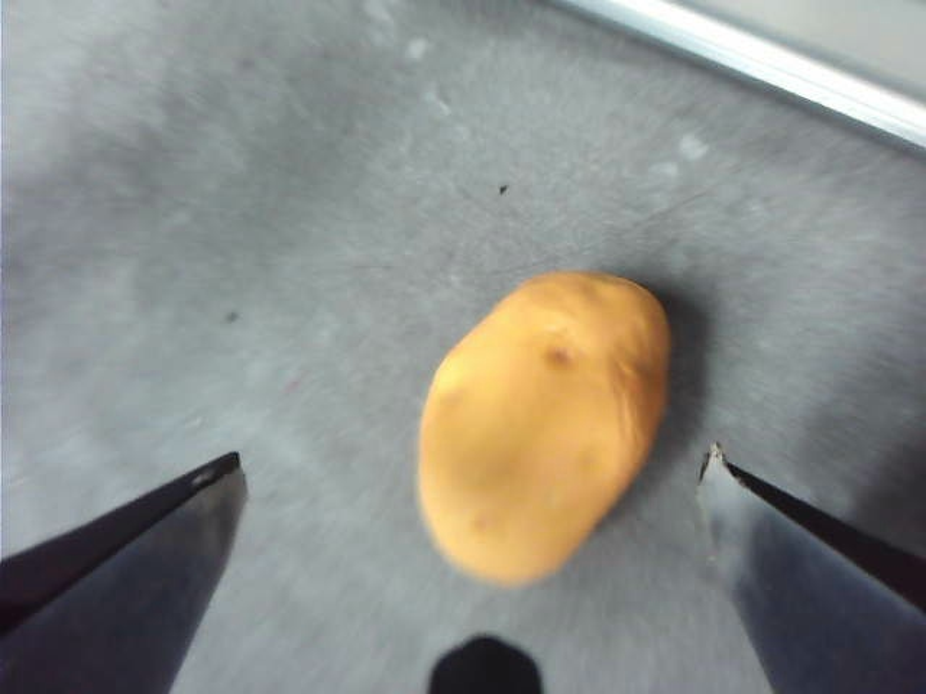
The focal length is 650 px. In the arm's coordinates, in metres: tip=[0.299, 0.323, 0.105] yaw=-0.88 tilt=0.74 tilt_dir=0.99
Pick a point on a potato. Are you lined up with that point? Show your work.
Potato: at (546, 420)
Going straight down, the gripper lands at: (509, 491)
Offset right in the image: about 0.010 m
Offset up in the image: about 0.017 m
Image right, in the arm's axes = (cos(yaw), sin(yaw)) = (cos(-0.88), sin(-0.88)) = (0.637, -0.771)
Image up, in the arm's axes = (-sin(yaw), cos(yaw)) = (0.771, 0.637)
Move = offset right * image right + offset up * image up = 0.010 * (0.637, -0.771) + 0.017 * (0.771, 0.637) = (0.019, 0.003) m
New position = tip + move = (0.299, 0.323) + (0.019, 0.003) = (0.318, 0.326) m
Distance to move = sqrt(0.019^2 + 0.003^2) = 0.019 m
Lined up (within 0.02 m)? 0.019 < 0.02, so yes
